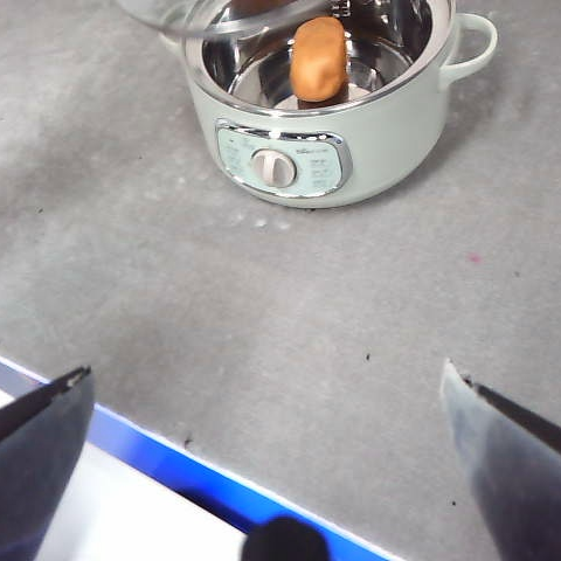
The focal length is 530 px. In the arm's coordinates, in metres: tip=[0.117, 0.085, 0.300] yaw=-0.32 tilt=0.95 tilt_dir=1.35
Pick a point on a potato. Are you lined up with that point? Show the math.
Potato: pixel (320, 57)
Where the gripper would land, going straight down: (330, 534)
Error right in the picture ≈ 0.016 m
Error up in the picture ≈ 0.379 m
Picture right, in the arm's axes = (cos(yaw), sin(yaw)) = (cos(-0.32), sin(-0.32)) = (0.949, -0.315)
Picture up, in the arm's axes = (-sin(yaw), cos(yaw)) = (0.315, 0.949)
Move = error right × picture right + error up × picture up = 0.016 × (0.949, -0.315) + 0.379 × (0.315, 0.949) = (0.135, 0.355) m
Target = tip + move = (0.117, 0.085) + (0.135, 0.355) = (0.252, 0.440) m
Distance to move = √(0.135² + 0.355²) = 0.380 m
Lined up (within 0.02 m)? 0.380 ≥ 0.02, so no
